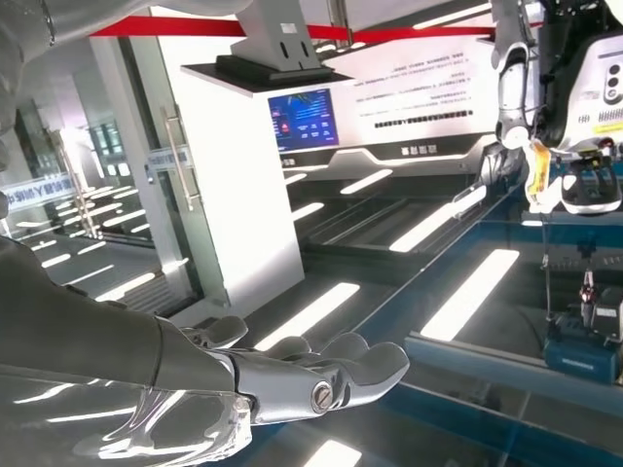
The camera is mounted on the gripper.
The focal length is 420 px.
Please compute the straight-line distance between point column 125, row 87 and point column 514, row 117. [cm] Just the number.
312
Looking at this photo, what's the depth of point column 125, row 87? [cm] Just the number.
351
Between point column 252, row 18 and point column 608, row 25, which is nearer the lens?
point column 252, row 18
How far is point column 514, row 117 from where the picture was taken? [cm] Just the number.
168
Would point column 519, row 58 be more than 110 cm from the camera in this shot? (Y/N)
Y
